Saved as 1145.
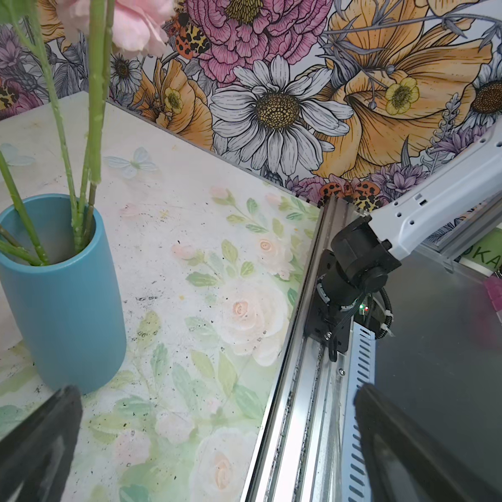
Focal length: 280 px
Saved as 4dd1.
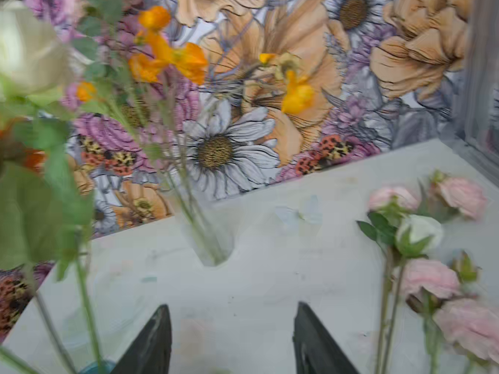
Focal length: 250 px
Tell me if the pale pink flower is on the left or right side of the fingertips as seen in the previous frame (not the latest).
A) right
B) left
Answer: B
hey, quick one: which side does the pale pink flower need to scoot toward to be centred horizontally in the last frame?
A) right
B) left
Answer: B
